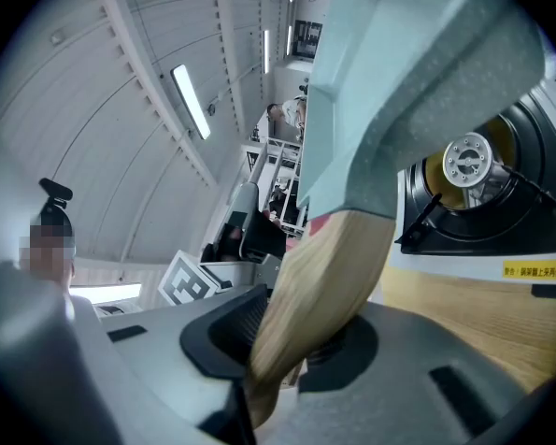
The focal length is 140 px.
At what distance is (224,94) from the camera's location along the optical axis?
2.35 meters

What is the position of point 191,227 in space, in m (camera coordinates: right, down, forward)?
(-1.958, 0.125, 2.886)

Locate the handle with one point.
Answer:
(325, 282)

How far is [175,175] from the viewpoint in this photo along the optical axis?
2.02 meters

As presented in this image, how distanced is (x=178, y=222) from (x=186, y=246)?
2.180 ft

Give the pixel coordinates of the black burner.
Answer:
[503, 170]

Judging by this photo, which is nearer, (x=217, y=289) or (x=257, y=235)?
(x=217, y=289)

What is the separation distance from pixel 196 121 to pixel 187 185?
1256 mm

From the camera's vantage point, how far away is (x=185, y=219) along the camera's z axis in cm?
262.5

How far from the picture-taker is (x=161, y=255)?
2.09 metres

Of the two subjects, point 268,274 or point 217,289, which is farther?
point 268,274

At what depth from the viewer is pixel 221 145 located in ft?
10.16

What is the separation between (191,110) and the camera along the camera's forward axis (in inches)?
55.11

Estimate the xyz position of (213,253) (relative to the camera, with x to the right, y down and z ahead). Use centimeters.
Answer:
(-7.9, 3.8, 16.1)

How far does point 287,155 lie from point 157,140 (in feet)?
9.50

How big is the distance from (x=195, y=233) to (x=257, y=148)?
2.73 meters

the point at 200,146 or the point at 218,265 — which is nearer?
the point at 218,265

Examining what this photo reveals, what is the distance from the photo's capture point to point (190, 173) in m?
2.38

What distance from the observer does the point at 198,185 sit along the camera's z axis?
2.76 m
